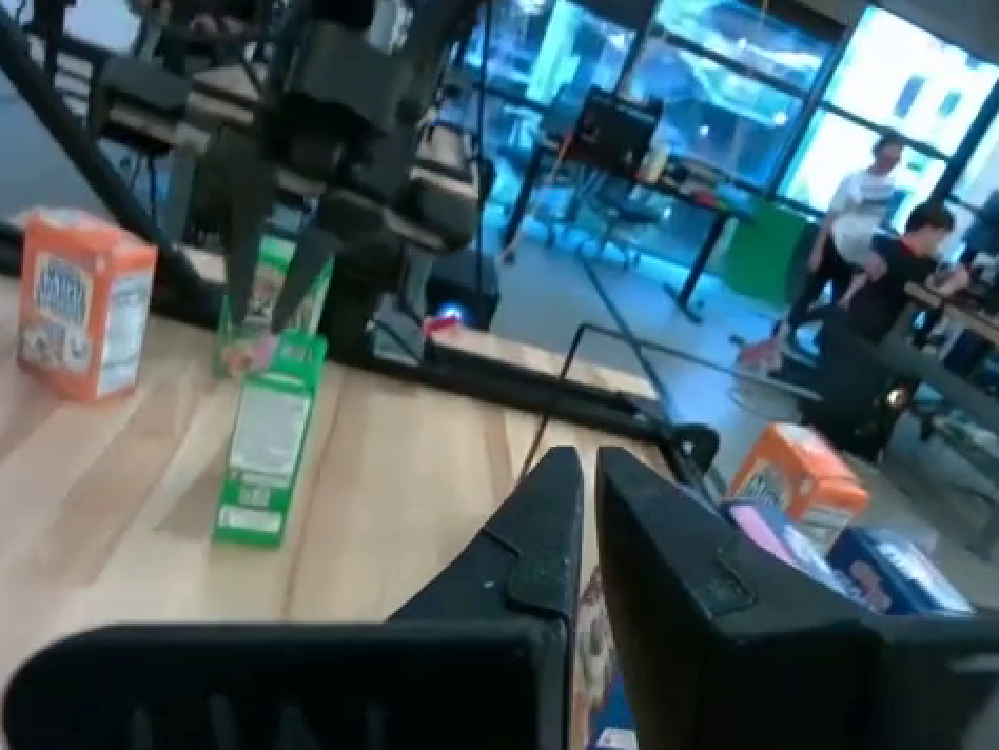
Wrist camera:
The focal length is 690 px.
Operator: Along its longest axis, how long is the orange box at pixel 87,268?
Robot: 13.1 cm
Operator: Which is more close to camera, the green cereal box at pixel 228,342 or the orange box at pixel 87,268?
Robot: the orange box
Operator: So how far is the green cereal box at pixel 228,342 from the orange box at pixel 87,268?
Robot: 13.3 cm
